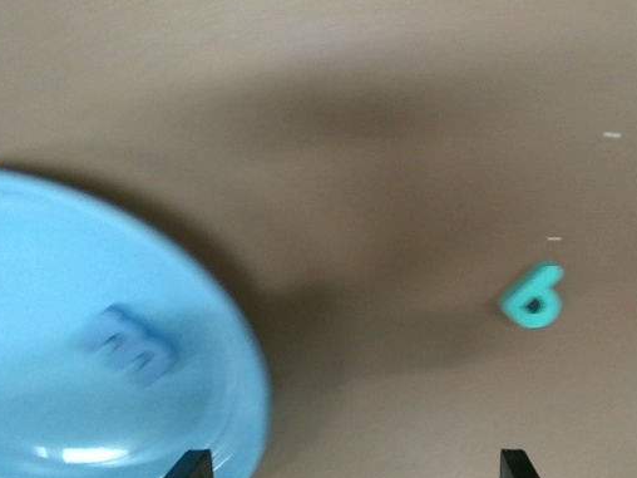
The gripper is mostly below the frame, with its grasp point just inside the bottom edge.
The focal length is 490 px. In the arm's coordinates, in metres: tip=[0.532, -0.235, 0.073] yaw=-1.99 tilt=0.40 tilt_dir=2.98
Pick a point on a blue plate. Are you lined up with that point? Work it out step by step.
Blue plate: pixel (124, 364)
Where the gripper would land: (349, 331)
Error right in the picture ≈ -0.101 m
Error up in the picture ≈ -0.002 m
Picture right, in the arm's axes = (cos(yaw), sin(yaw)) = (cos(-1.99), sin(-1.99)) = (-0.407, -0.913)
Picture up, in the arm's axes = (-sin(yaw), cos(yaw)) = (0.913, -0.407)
Move = error right × picture right + error up × picture up = -0.101 × (-0.407, -0.913) + (-0.002) × (0.913, -0.407) = (0.039, 0.093) m
Target = tip + move = (0.532, -0.235) + (0.039, 0.093) = (0.571, -0.142) m
Length of the move = √(0.039² + 0.093²) = 0.101 m
Lined up (within 0.02 m)? 0.101 ≥ 0.02, so no
